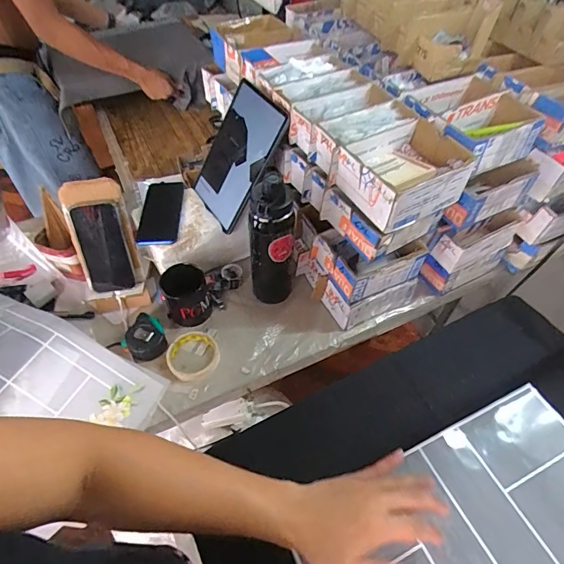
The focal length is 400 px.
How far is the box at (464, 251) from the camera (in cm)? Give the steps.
Opposite edges: (420, 271), (519, 225)
Physical span: about 21.6 cm
Span in the image = sqrt((519 - 420)^2 + (271 - 225)^2) = 109 px
Depth = focal length * physical span / span in the image = 400 * 21.6 / 109 = 79.3 cm
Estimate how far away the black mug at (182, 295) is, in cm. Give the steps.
Opposite edges: (177, 263), (195, 326)
Physical span: about 12.4 cm
Span in the image = sqrt((195 - 177)^2 + (326 - 263)^2) = 66 px
Depth = focal length * physical span / span in the image = 400 * 12.4 / 66 = 75.2 cm
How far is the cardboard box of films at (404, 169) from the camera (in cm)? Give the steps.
Opposite edges: (345, 196), (469, 151)
Physical span: about 20.5 cm
Span in the image = sqrt((469 - 345)^2 + (196 - 151)^2) = 132 px
Depth = focal length * physical span / span in the image = 400 * 20.5 / 132 = 62.1 cm
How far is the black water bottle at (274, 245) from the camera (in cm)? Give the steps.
Opposite edges: (271, 170), (271, 304)
Physical span: about 24.0 cm
Span in the image = 304 - 170 = 134 px
Depth = focal length * physical span / span in the image = 400 * 24.0 / 134 = 71.6 cm
